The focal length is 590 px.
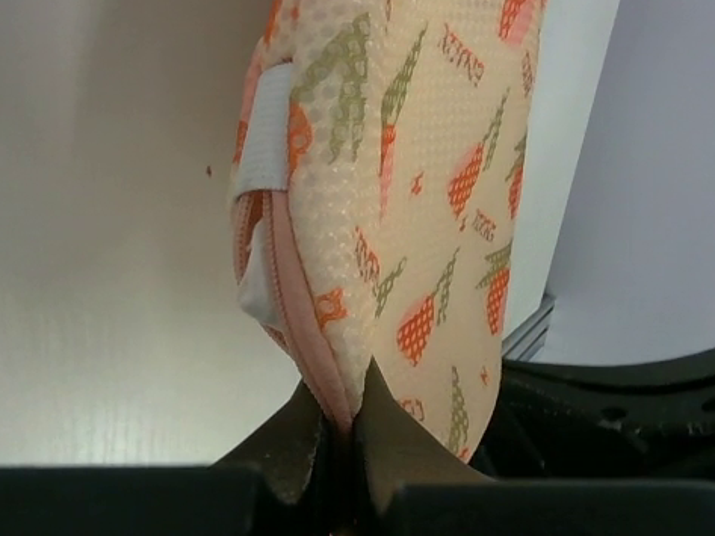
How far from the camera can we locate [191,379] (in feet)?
0.70

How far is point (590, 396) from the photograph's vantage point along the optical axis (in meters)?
0.23

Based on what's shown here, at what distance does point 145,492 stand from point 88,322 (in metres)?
0.15

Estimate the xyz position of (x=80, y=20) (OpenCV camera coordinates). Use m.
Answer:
(-0.067, -0.060, 0.143)

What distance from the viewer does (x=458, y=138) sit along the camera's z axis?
0.18 m

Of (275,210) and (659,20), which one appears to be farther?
(659,20)

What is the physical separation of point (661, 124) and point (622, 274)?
0.589 feet

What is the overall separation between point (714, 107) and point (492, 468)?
564 mm

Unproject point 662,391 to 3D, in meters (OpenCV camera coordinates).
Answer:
(0.115, 0.047, 0.222)

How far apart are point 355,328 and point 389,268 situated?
0.06 m

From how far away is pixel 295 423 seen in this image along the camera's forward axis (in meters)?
0.10

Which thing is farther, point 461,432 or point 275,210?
point 461,432

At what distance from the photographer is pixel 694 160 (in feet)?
2.17

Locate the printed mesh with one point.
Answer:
(430,153)

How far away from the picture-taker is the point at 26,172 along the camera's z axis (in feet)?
0.47

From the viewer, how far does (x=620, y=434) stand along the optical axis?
0.706ft

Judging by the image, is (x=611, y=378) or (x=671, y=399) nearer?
(x=671, y=399)

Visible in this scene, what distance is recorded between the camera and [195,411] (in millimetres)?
221
